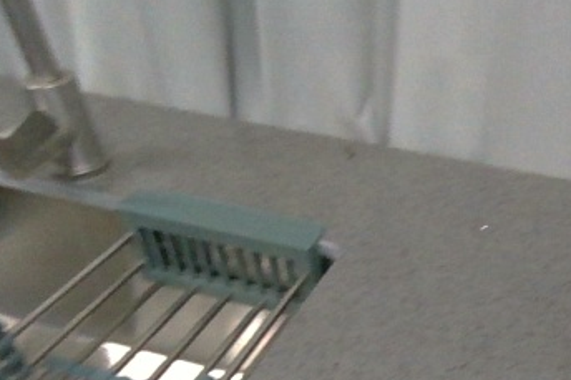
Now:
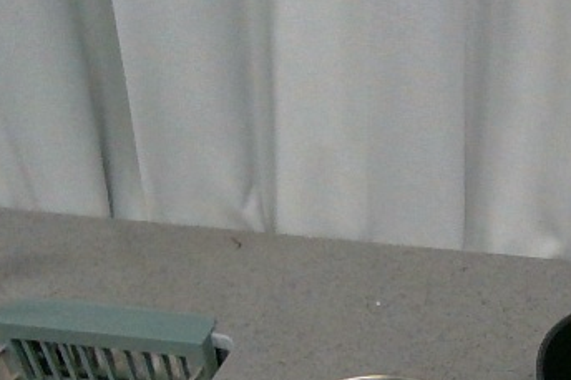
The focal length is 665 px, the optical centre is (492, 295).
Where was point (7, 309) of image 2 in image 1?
[134, 198]
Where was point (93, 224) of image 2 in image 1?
[216, 123]
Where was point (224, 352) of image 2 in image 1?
[330, 260]
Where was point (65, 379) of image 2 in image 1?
[183, 270]
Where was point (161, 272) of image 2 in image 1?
[276, 176]
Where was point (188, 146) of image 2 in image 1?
[310, 50]
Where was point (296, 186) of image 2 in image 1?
[412, 99]
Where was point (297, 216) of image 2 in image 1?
[411, 131]
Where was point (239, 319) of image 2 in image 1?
[346, 229]
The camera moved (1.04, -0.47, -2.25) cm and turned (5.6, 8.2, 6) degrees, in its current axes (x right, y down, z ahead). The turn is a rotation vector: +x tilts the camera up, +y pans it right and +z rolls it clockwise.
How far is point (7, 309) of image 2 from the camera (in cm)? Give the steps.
Match in image 1: (134, 198)
Lens distortion: too large to triangulate
Depth by eye: about 58.7 cm
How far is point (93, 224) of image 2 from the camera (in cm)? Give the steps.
Match in image 1: (216, 123)
Lens distortion: small
Corrected for the turn = (216, 123) rotated by (-5.6, -8.2, -6) degrees = (89, 217)
Shift in y = 217 - 224 = -7 px, too small to triangulate
Depth by eye: about 72.0 cm
